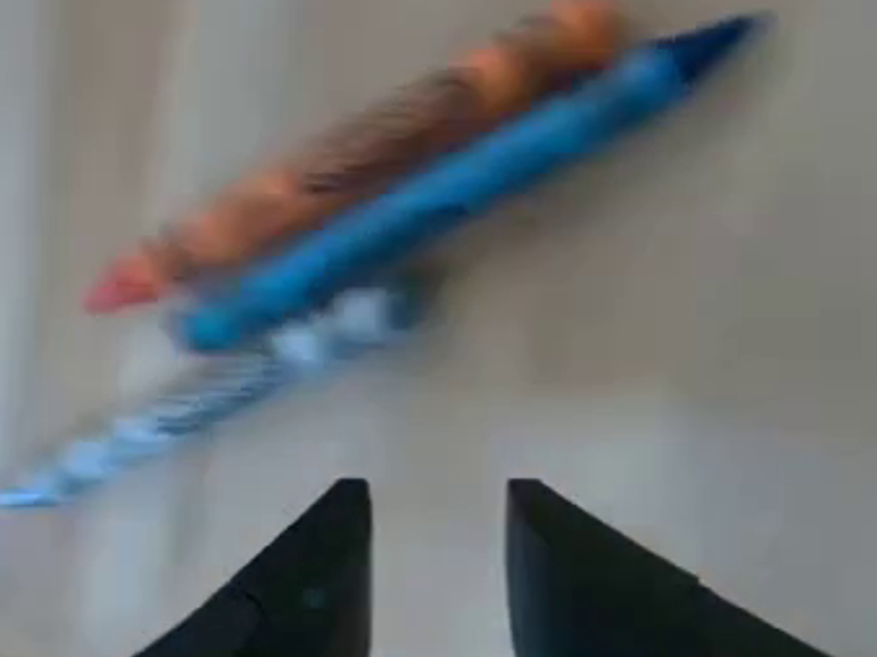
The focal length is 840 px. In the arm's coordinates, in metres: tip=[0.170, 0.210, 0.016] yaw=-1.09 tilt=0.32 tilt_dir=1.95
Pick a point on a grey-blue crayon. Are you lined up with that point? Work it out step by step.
Grey-blue crayon: at (373, 314)
Going straight down, the gripper lands at: (487, 445)
Offset right in the picture: about -0.017 m
Offset up in the picture: about 0.021 m
Picture right, in the arm's axes = (cos(yaw), sin(yaw)) = (cos(-1.09), sin(-1.09)) = (0.462, -0.887)
Picture up, in the arm's axes = (-sin(yaw), cos(yaw)) = (0.887, 0.462)
Move = offset right * picture right + offset up * picture up = -0.017 * (0.462, -0.887) + 0.021 * (0.887, 0.462) = (0.011, 0.025) m
Target = tip + move = (0.170, 0.210) + (0.011, 0.025) = (0.181, 0.235) m
Length of the move = sqrt(0.011^2 + 0.025^2) = 0.027 m
Lined up (within 0.02 m)? 0.027 >= 0.02, so no
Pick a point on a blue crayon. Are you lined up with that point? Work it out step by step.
Blue crayon: at (655, 73)
Going straight down, the gripper lands at: (487, 445)
Offset right in the picture: about 0.021 m
Offset up in the picture: about 0.056 m
Picture right, in the arm's axes = (cos(yaw), sin(yaw)) = (cos(-1.09), sin(-1.09)) = (0.462, -0.887)
Picture up, in the arm's axes = (-sin(yaw), cos(yaw)) = (0.887, 0.462)
Move = offset right * picture right + offset up * picture up = 0.021 * (0.462, -0.887) + 0.056 * (0.887, 0.462) = (0.059, 0.007) m
Target = tip + move = (0.170, 0.210) + (0.059, 0.007) = (0.229, 0.217) m
Length of the move = sqrt(0.059^2 + 0.007^2) = 0.059 m
Lined up (within 0.02 m)? 0.059 >= 0.02, so no
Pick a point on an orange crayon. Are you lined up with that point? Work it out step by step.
Orange crayon: at (557, 47)
Going straight down, the gripper lands at: (487, 445)
Offset right in the picture: about 0.008 m
Offset up in the picture: about 0.059 m
Picture right, in the arm's axes = (cos(yaw), sin(yaw)) = (cos(-1.09), sin(-1.09)) = (0.462, -0.887)
Picture up, in the arm's axes = (-sin(yaw), cos(yaw)) = (0.887, 0.462)
Move = offset right * picture right + offset up * picture up = 0.008 * (0.462, -0.887) + 0.059 * (0.887, 0.462) = (0.056, 0.020) m
Target = tip + move = (0.170, 0.210) + (0.056, 0.020) = (0.226, 0.230) m
Length of the move = sqrt(0.056^2 + 0.020^2) = 0.059 m
Lined up (within 0.02 m)? 0.059 >= 0.02, so no
